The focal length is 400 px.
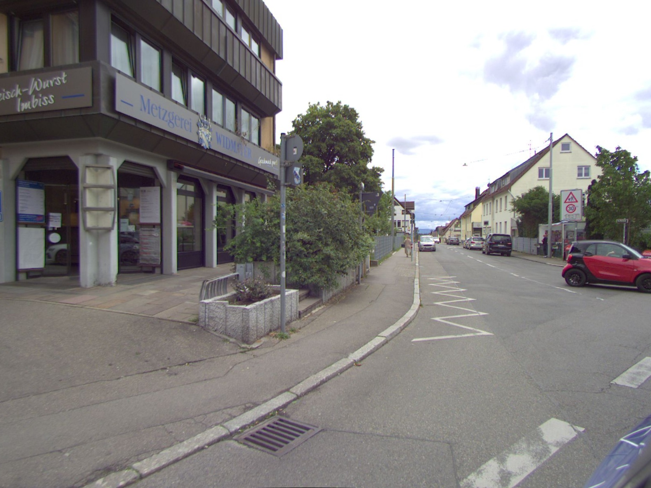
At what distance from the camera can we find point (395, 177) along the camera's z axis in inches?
1655

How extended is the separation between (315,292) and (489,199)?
58327 millimetres

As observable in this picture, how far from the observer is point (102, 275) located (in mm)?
7652

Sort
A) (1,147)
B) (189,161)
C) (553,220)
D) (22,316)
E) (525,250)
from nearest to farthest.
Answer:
(22,316) → (1,147) → (189,161) → (553,220) → (525,250)

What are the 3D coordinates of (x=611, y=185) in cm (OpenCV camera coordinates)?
(1705, -338, 2485)

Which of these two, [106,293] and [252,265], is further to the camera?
[252,265]

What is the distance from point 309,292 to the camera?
28.5 ft

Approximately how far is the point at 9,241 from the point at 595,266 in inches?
639

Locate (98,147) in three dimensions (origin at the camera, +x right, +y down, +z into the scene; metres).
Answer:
(-4.30, -1.76, 7.45)

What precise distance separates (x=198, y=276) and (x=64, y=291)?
9.29 feet

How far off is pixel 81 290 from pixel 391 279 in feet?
31.9

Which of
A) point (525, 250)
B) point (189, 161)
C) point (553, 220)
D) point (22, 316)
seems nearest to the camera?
point (22, 316)

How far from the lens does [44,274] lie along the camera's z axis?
8.71 meters

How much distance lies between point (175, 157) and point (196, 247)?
292 centimetres

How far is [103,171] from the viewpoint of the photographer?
7.56 meters

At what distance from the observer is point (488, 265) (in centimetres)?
2131

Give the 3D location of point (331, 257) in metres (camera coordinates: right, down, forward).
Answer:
(0.12, 0.29, 8.95)

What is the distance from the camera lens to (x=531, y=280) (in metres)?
14.8

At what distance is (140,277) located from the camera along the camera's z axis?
850cm

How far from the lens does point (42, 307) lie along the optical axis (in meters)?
5.90

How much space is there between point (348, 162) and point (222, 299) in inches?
1035

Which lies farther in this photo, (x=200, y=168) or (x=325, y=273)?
(x=200, y=168)

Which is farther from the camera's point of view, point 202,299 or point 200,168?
point 200,168
